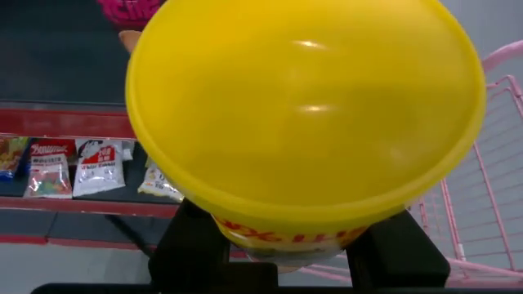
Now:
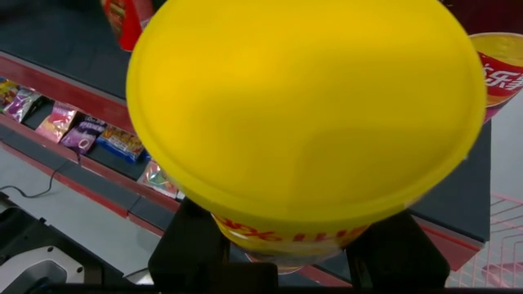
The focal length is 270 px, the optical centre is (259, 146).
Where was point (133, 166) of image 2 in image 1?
[13, 183]
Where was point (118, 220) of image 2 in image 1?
[40, 248]
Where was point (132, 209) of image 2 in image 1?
[51, 231]
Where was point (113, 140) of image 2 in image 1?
out of view
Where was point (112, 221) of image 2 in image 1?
[34, 252]
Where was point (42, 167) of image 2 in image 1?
out of view
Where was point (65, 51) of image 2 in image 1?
out of view
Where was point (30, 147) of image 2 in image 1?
out of view
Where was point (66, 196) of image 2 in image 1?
out of view
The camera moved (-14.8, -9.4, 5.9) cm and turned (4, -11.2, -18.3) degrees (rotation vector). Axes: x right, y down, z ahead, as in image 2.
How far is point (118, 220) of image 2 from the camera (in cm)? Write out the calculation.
Same point in image 1: (40, 248)
Lens distortion: small
With the camera's turn undone = (40, 248) rotated by (-4, 11.2, 18.3) degrees = (93, 196)
Disparity in x = 93 − 118 = -25 px
Pixels from centre = 93 − 259 = -166 px
Depth = (focal length × move right − pixels from centre × move ahead) ÷ disparity = (270 × (-14.8) − (-166) × 5.9) ÷ (-25) = (-3996 − (-979.4)) ÷ (-25) = -3016.6 ÷ (-25) = 120.7 cm
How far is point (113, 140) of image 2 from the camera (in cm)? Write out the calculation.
Same point in image 1: out of view, so can't triangulate
Depth ≈ 81.2 cm
